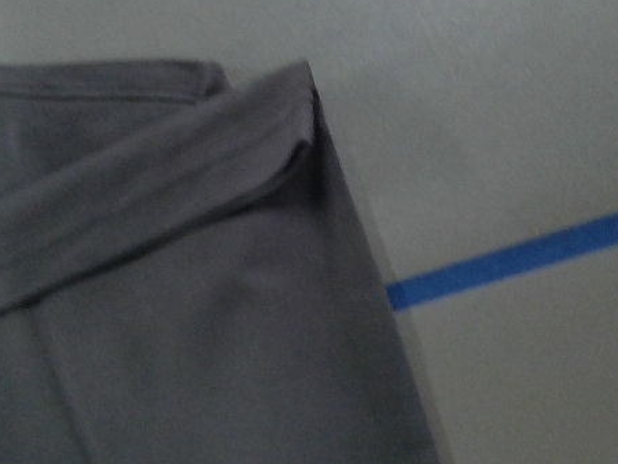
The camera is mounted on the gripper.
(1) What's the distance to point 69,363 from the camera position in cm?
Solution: around 24.3 cm
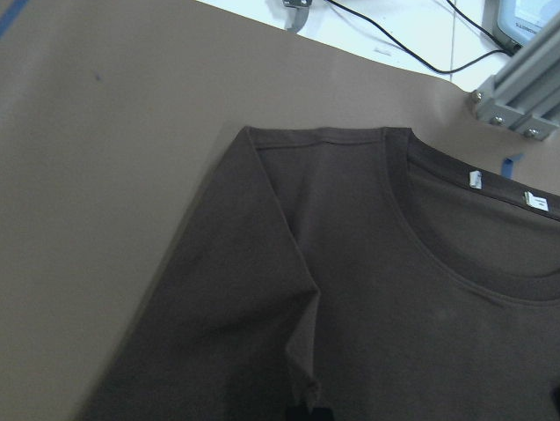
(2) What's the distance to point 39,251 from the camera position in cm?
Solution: around 23.5 cm
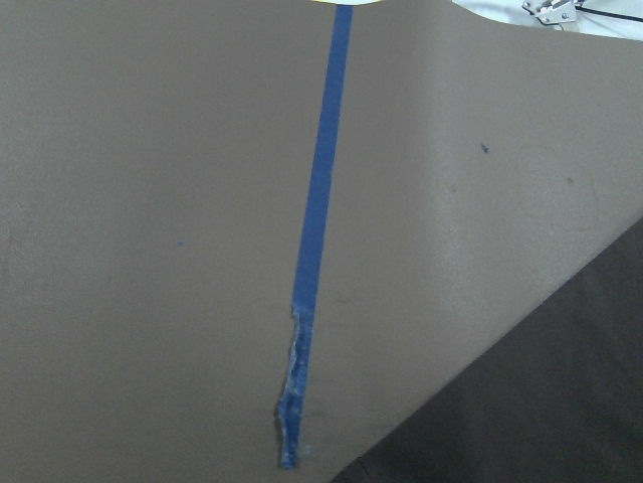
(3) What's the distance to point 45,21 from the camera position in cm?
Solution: around 26.9 cm
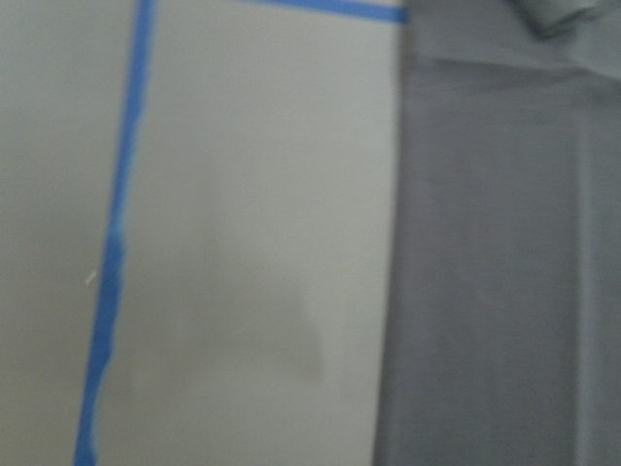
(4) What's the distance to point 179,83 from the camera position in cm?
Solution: around 22.7 cm
